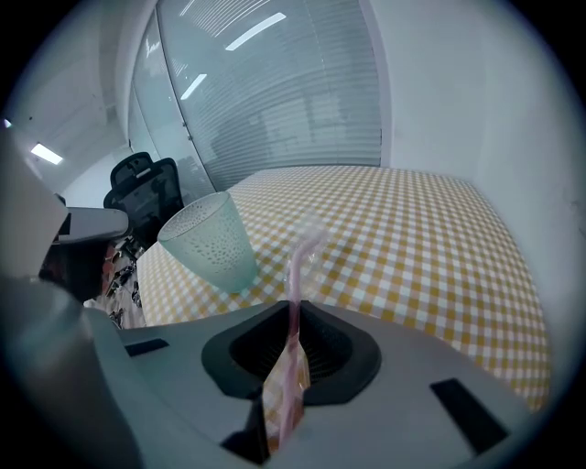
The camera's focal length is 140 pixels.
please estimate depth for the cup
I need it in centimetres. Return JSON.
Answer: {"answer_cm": 9}
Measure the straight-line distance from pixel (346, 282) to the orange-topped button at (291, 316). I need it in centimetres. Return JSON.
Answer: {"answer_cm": null}
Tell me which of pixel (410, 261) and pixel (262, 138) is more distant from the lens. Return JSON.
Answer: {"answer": "pixel (262, 138)"}
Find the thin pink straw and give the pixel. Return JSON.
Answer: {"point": [297, 266]}
